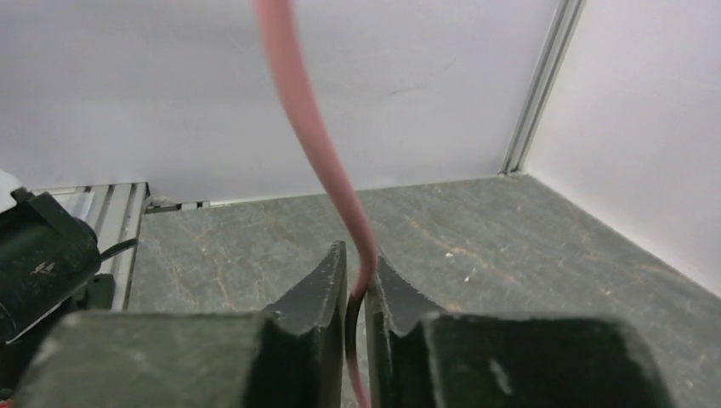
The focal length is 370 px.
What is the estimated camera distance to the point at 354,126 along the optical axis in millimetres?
643

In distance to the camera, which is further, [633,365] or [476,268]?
[476,268]

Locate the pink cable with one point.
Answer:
(310, 127)

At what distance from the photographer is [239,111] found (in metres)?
0.56

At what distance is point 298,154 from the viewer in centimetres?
63.2

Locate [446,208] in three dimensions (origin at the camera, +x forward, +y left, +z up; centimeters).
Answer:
(60.3, -14.4, -0.6)

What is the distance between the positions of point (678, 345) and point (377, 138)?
502mm

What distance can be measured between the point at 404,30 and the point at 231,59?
10.63 inches

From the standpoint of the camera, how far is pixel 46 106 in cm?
47.1

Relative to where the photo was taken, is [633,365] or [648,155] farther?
[648,155]

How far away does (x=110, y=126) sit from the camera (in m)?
0.51

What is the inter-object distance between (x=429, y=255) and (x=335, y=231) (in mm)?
133

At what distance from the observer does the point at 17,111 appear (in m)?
0.46

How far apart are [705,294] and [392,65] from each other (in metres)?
0.55

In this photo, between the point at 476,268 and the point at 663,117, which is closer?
the point at 476,268

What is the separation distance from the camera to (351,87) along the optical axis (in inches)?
23.74

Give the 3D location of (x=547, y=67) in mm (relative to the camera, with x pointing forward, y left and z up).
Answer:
(699, -362, 264)

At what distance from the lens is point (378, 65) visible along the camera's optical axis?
599 millimetres
